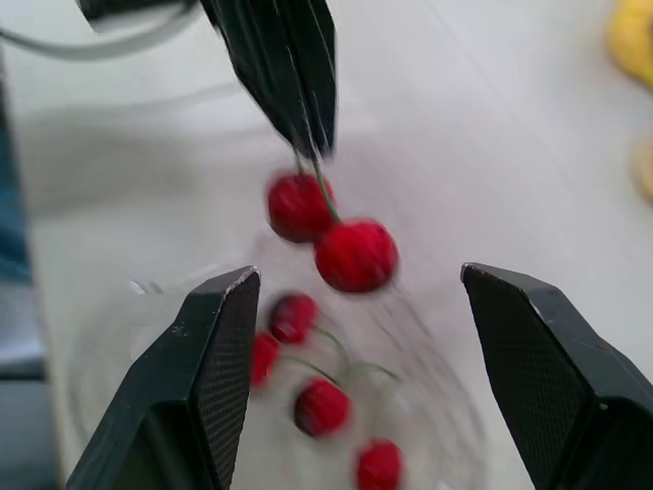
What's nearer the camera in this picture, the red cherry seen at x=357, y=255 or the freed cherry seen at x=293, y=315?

Should be the red cherry.

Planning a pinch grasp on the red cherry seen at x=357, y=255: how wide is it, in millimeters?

I'd say 26mm.

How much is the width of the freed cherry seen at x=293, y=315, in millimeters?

25mm wide.

